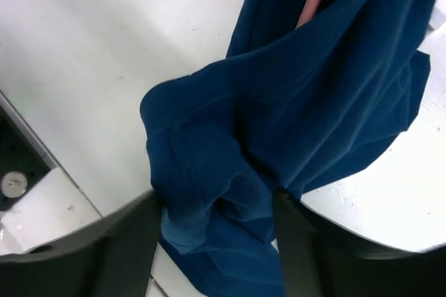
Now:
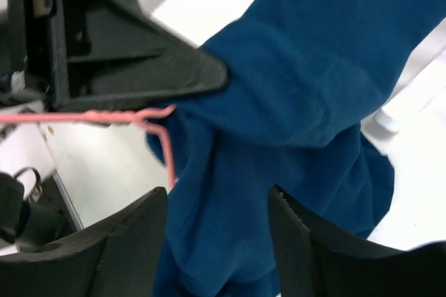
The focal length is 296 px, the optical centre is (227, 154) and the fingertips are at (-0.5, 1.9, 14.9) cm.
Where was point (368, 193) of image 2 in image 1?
[407, 91]
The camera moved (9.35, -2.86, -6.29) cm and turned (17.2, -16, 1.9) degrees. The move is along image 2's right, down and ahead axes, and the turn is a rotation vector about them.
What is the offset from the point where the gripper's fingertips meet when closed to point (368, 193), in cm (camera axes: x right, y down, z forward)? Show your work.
Match in image 1: (407, 91)
Lens distortion: small
With the camera's turn undone = (407, 91) rotated by (-17.2, 16, -1.9) degrees = (539, 168)
Parallax in x = 539 − 368 = 171 px
Pixels from centre = 539 − 227 = 312 px
Depth = (focal length × move right − pixels from centre × move ahead) ÷ parallax = (296 × 9.35 − 312 × (-6.29)) ÷ 171 = (2767.6 − (-1962.48)) ÷ 171 = 4730.08 ÷ 171 = 27.7 cm
Right of the camera ≈ 13.4 cm
Down from the camera ≈ 3.8 cm
Offset = (right, down, depth) − fingertips = (13.4, 3.8, 27.7) − (-0.5, 1.9, 14.9) = (13.9, 1.9, 12.8) cm
Between the fingers? no
